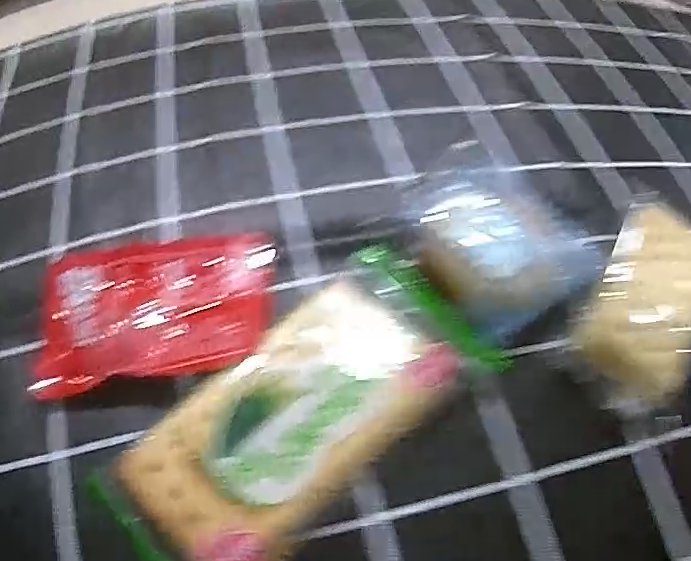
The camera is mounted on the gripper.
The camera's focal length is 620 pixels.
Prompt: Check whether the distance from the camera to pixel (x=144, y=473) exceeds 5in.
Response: Yes.

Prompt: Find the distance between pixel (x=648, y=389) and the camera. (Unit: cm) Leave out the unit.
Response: 20.3

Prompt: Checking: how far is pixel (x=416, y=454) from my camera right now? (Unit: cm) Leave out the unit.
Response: 19.6

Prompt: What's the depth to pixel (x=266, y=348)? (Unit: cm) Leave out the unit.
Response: 20.3

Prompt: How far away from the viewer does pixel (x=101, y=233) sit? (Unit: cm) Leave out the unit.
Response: 25.1

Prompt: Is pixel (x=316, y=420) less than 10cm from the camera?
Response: No.

